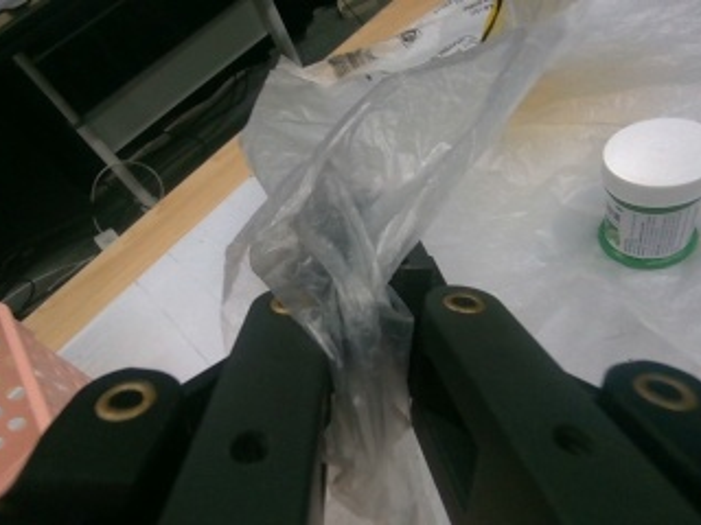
Between the green label @ (656, 230) and the point at (463, 246), the distance is nine centimetres.
The 3D distance between the point at (447, 42) and the point at (106, 283) comes to thirty-five centimetres.
Measured from the camera, the point at (217, 302) is thirty centimetres away.
From the viewpoint, the point at (106, 283) is farther than the green label @ (656, 230) by approximately eighteen centimetres.
Looking through the camera, the point at (158, 136) is about one hundred eighty-nine centimetres away.
The depth at the point at (463, 246) is twenty-six centimetres.
Depth-wise, of the point at (447, 42) and the point at (610, 193), the nearer is the point at (610, 193).
A straight line from the point at (610, 193) to the point at (603, 274) would be four centimetres long.
